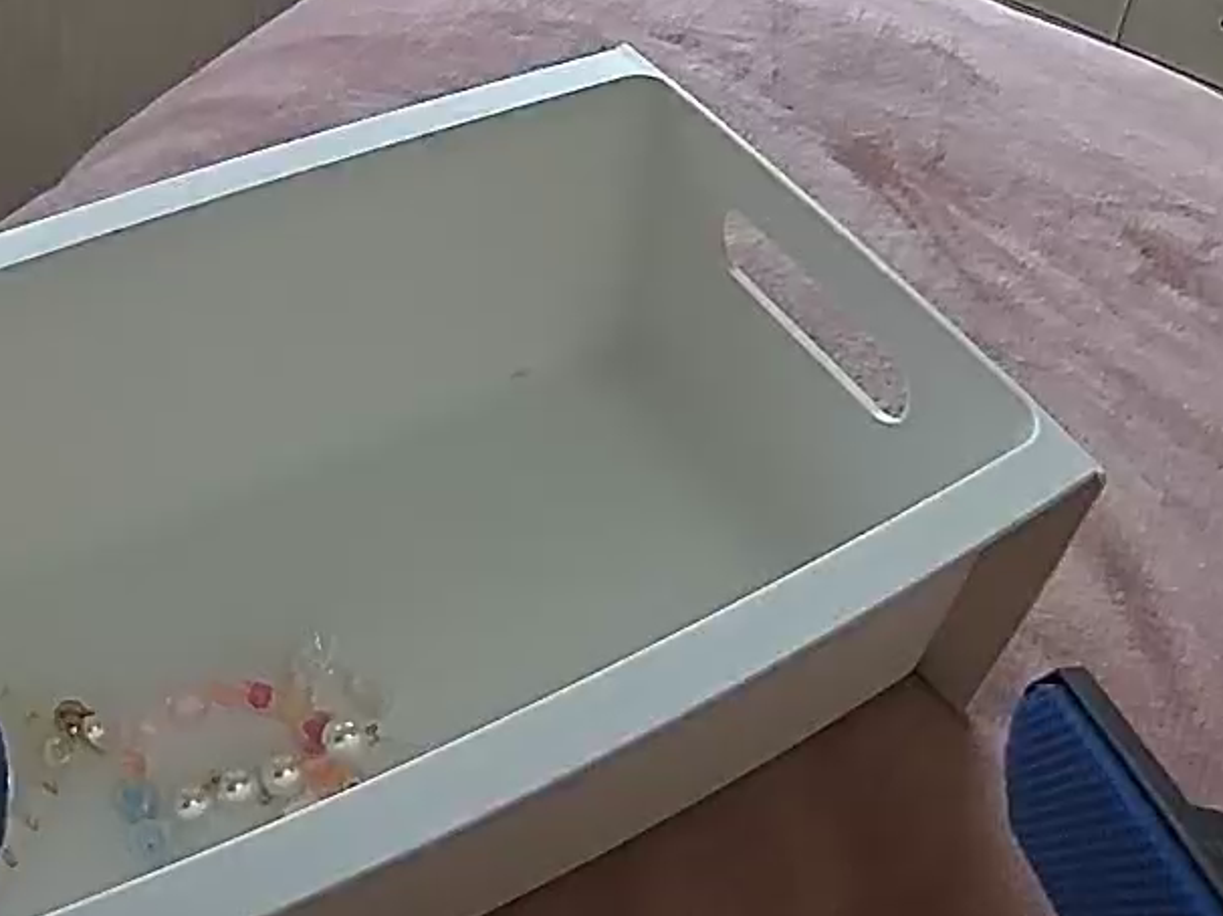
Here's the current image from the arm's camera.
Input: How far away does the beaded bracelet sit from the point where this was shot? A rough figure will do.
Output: approximately 291 millimeters
